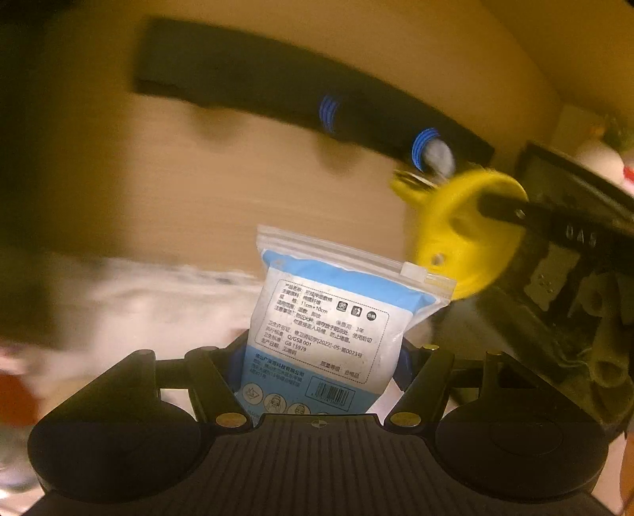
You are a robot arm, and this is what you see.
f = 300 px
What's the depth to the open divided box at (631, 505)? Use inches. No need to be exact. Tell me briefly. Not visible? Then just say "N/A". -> N/A
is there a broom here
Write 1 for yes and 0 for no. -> 0
Is the camera closer to the surface at (345, 147) than to the surface at (394, 195)? Write 1 for yes and 0 for no. -> 1
What depth would a depth sensor at the camera report for the blue-and-white zip-top pouch at (333, 318)? Use inches. No need to be exact. Use a full sentence. Not visible? Then just say "N/A". -> Measured from the camera, the blue-and-white zip-top pouch at (333, 318) is 4 in away.
